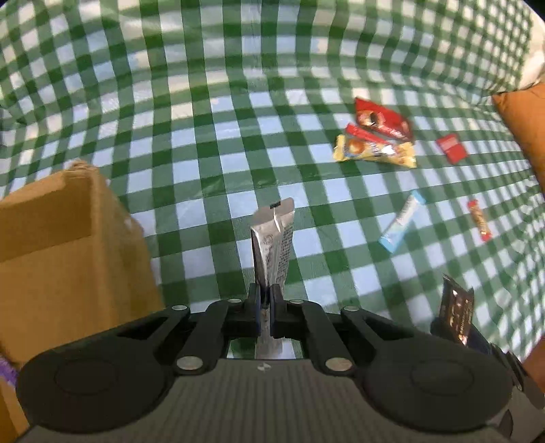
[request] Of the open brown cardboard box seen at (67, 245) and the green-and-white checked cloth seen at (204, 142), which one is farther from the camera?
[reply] The green-and-white checked cloth is more distant.
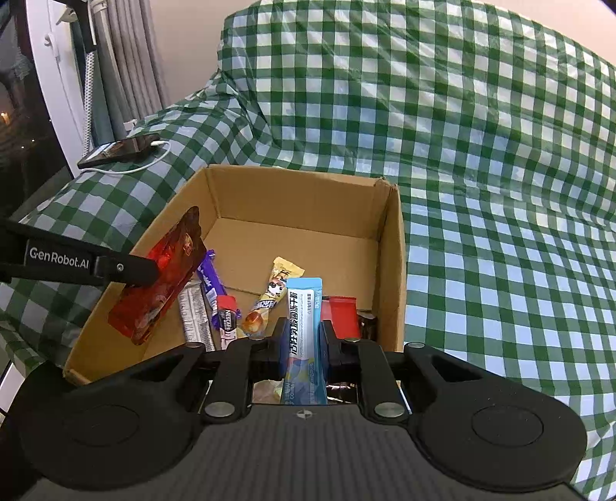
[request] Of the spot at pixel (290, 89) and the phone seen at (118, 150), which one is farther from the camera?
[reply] The spot at pixel (290, 89) is more distant.
